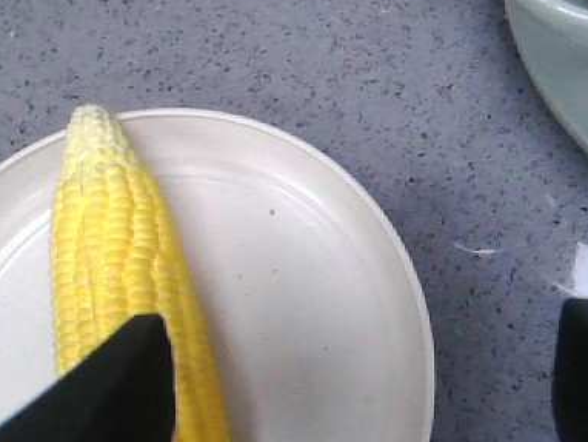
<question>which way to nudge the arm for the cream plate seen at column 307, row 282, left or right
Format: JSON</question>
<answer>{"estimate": "left"}</answer>
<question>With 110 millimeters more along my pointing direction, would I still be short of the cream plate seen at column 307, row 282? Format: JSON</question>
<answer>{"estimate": true}</answer>
